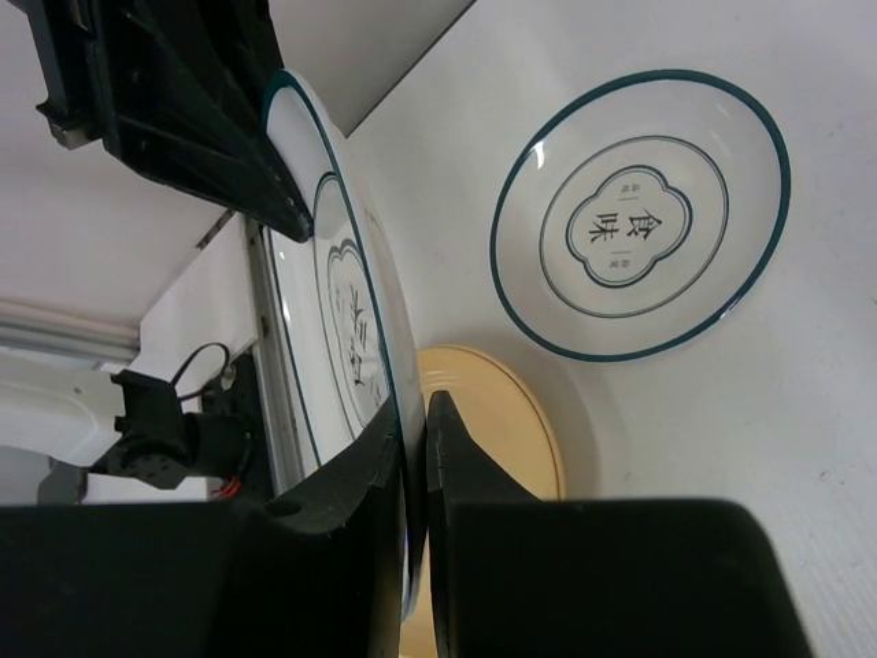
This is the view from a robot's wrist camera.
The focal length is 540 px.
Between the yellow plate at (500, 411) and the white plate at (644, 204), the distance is 15.4 centimetres.
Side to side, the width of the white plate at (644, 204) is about 18.7 centimetres.
